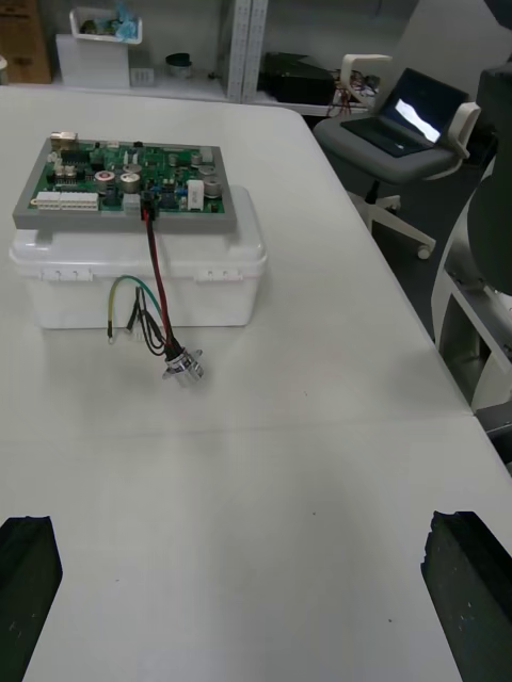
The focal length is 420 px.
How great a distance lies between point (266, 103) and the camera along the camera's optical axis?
8.313ft

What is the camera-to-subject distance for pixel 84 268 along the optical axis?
393 millimetres

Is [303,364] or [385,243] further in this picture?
[385,243]

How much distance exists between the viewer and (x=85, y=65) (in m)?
2.34

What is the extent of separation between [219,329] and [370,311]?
0.691 feet

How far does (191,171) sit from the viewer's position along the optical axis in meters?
0.45

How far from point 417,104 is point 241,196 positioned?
1.58m

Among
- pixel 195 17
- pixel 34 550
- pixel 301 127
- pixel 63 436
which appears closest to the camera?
pixel 34 550

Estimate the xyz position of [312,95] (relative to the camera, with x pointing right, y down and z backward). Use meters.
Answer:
(0.361, -1.481, -2.513)

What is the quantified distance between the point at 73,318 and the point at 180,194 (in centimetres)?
17.8

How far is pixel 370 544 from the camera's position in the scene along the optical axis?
0.35 meters

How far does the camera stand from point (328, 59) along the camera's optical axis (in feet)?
9.07

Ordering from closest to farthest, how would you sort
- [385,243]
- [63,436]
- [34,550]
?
[34,550] < [63,436] < [385,243]

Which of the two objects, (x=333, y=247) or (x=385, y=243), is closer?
(x=333, y=247)

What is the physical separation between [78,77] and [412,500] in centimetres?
283.4

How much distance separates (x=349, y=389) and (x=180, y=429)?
191 mm

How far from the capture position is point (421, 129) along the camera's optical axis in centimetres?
168.5

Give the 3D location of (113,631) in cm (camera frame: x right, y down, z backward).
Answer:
(-9.6, 20.3, -28.7)

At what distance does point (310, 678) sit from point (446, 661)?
10.2 cm

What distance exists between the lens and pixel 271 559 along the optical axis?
13.11 inches

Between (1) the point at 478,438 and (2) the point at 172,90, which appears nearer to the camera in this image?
(1) the point at 478,438

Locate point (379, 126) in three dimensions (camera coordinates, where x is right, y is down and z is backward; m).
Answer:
(0.534, -0.901, -1.751)

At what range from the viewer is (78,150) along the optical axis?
445 millimetres
